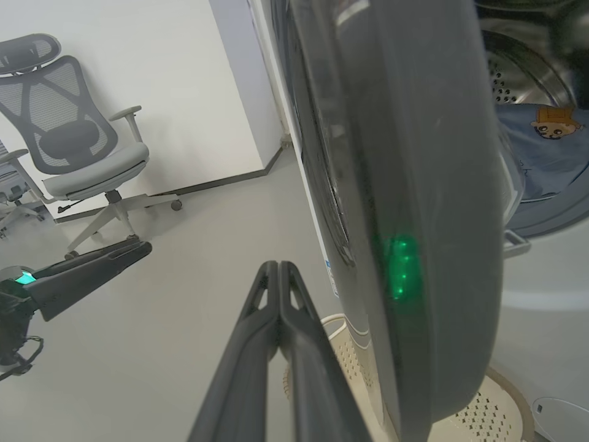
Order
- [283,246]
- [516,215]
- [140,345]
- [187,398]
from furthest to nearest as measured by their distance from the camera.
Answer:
[283,246] > [140,345] > [187,398] > [516,215]

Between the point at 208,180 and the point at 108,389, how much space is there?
1282mm

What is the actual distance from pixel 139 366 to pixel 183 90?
1286 mm

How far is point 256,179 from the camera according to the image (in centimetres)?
170.3

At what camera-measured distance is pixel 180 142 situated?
164.3 cm

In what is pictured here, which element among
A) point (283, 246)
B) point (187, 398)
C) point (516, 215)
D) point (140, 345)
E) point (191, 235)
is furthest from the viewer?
point (191, 235)

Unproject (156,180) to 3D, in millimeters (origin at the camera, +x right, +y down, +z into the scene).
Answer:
(-872, -260, 1831)

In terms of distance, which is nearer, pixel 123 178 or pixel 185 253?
pixel 185 253

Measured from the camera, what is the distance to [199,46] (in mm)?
1331

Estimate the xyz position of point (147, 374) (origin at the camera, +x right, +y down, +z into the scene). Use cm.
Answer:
(-33.0, 34.6, 64.9)

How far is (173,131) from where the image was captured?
1.61 meters

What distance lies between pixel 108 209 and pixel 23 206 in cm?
169.4

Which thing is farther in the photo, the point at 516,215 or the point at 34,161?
the point at 34,161

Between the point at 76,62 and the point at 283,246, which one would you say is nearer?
the point at 283,246

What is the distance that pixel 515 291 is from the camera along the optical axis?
0.33 metres

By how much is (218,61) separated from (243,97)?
0.669 ft

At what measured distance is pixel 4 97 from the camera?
1.28 m

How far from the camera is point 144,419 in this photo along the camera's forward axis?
56.0 centimetres

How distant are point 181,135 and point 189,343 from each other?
125.2cm

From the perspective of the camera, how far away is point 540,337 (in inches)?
12.24

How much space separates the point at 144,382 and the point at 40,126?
149.5cm

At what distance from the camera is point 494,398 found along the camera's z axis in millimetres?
360

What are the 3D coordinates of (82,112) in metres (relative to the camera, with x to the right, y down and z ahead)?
(-1.142, -0.588, 1.511)
